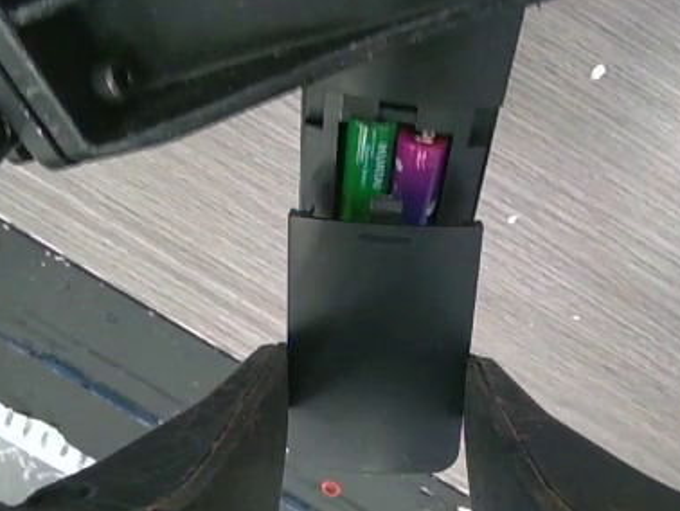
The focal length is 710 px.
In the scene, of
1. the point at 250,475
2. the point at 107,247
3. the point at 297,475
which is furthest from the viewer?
the point at 297,475

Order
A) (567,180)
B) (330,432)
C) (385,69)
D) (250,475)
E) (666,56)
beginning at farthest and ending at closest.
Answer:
(567,180)
(666,56)
(330,432)
(385,69)
(250,475)

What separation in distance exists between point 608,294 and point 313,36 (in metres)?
0.200

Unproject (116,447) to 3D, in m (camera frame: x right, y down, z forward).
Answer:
(-0.116, 0.100, 0.370)

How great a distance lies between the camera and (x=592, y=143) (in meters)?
0.250

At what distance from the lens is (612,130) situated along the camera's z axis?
0.810ft

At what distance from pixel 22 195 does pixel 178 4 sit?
0.245 m

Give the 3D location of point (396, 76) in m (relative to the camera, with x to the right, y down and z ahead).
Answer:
(0.010, -0.031, 0.125)

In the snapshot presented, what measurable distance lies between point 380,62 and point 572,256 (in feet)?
0.562

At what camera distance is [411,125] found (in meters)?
0.133

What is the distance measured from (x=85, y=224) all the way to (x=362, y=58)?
9.55 inches

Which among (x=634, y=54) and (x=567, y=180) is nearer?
(x=634, y=54)

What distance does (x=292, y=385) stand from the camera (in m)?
0.146

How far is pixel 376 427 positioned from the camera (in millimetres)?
148

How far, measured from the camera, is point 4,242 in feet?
1.106

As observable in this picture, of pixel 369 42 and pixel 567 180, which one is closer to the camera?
pixel 369 42

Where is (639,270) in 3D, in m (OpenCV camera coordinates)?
(0.116, 0.006, 0.264)

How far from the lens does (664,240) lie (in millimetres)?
257

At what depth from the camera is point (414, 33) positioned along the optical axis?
109mm

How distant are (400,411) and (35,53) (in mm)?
93

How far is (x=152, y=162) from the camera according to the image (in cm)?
30.1

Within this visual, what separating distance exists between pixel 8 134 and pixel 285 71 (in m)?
0.043
